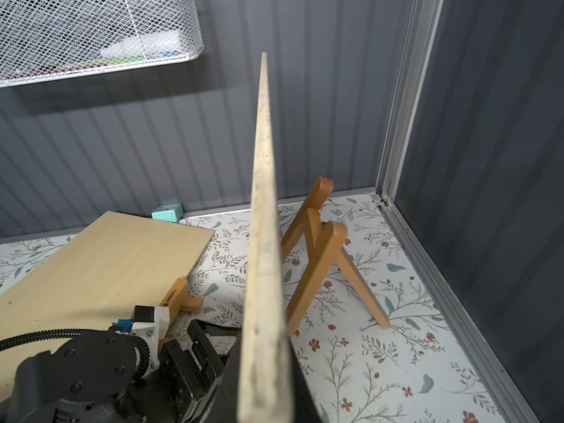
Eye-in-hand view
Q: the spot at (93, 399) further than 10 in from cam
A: no
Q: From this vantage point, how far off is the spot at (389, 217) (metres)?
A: 0.601 m
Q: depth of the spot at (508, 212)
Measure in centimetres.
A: 35.3 cm
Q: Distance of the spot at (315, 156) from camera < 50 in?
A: yes
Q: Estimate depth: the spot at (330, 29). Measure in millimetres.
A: 454 mm
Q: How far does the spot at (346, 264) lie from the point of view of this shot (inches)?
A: 13.0 in
